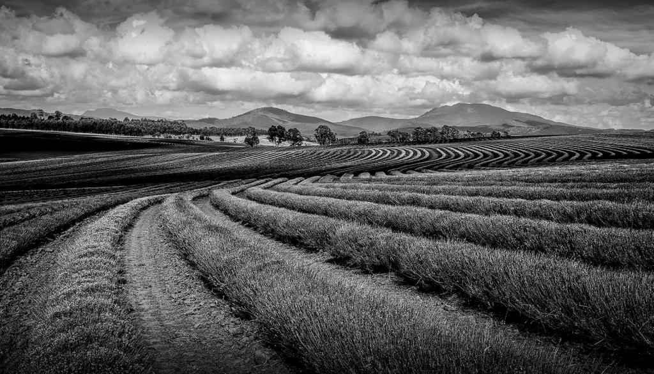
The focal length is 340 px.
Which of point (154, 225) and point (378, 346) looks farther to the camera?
point (154, 225)

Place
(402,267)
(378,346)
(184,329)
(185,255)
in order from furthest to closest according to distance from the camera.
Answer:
(185,255), (402,267), (184,329), (378,346)

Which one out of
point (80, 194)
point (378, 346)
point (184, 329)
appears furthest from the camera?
point (80, 194)

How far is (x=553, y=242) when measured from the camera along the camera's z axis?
6.60 metres

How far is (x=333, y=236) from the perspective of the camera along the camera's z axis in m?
8.80

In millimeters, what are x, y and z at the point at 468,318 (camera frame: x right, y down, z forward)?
(1991, 1842, 4734)

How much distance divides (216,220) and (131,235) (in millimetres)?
3242

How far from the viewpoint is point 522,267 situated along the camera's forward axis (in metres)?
4.94

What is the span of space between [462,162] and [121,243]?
48207mm

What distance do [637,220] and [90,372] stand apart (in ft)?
34.8

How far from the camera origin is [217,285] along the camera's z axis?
6516 mm

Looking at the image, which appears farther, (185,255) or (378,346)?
(185,255)

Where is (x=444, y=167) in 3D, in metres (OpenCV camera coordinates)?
(15.48, -2.53, 44.44)

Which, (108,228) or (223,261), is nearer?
(223,261)

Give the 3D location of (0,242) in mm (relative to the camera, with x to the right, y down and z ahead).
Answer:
(-9505, 1617, 9789)

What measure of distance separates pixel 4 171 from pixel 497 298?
271 ft

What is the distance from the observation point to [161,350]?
457 centimetres

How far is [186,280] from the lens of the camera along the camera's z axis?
285 inches

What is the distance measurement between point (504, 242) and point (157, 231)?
11.6 m

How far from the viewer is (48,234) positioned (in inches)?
460

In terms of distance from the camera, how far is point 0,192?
32219 millimetres

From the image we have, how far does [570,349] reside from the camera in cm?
373

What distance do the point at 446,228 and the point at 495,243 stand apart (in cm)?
139
